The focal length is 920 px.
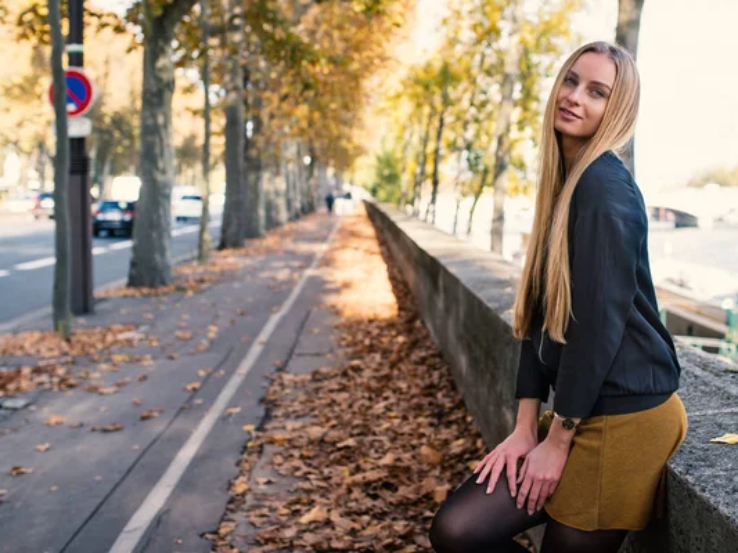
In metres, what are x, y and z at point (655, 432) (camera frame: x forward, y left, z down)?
(2.32, -0.72, 0.39)

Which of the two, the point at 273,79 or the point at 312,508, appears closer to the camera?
the point at 312,508

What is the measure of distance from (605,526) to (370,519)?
9.61ft

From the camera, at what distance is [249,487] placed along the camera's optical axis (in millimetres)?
5742

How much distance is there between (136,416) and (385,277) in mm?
12237

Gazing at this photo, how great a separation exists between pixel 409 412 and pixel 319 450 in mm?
1199

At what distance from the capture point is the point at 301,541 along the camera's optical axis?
482cm

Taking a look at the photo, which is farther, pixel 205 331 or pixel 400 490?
pixel 205 331

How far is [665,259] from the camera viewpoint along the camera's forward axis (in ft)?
100

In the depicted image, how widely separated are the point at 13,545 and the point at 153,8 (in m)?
11.3

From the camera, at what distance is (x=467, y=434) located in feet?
21.5

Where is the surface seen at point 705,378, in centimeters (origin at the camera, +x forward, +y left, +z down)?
(354, -130, 39)

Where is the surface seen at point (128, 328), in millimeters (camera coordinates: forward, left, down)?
(12144, 3206, 691)

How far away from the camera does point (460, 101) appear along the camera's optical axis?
109 feet

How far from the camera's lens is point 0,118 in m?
54.3

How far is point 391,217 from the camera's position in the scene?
1013 inches

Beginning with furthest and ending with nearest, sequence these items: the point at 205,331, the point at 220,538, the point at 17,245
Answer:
the point at 17,245, the point at 205,331, the point at 220,538

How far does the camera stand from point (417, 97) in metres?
35.7

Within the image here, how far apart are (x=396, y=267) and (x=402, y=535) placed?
1523 cm

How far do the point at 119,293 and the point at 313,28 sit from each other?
16665 mm

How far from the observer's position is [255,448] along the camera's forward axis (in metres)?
6.63

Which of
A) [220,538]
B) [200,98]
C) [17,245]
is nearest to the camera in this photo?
[220,538]

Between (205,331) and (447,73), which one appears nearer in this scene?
(205,331)
